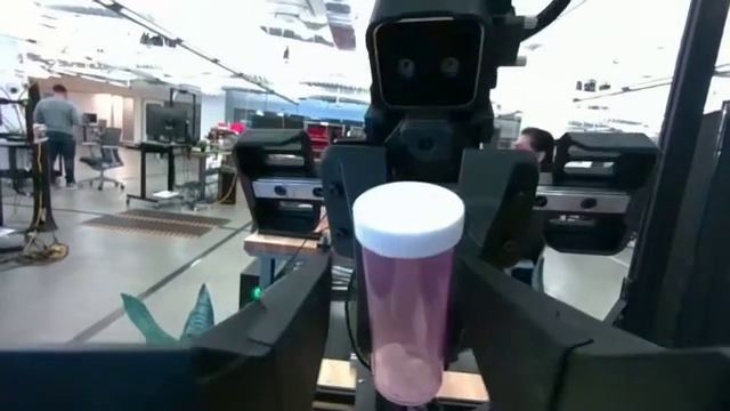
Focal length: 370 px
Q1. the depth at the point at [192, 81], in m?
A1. The depth is 5.22 m.

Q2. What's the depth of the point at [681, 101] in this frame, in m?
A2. 0.50 m.

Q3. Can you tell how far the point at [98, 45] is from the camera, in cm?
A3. The camera is 487 cm from the point at [98, 45].

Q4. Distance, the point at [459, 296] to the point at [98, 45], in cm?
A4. Around 637 cm.

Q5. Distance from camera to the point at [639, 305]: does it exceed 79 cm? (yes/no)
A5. No

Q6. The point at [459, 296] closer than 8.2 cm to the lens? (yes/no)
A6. No

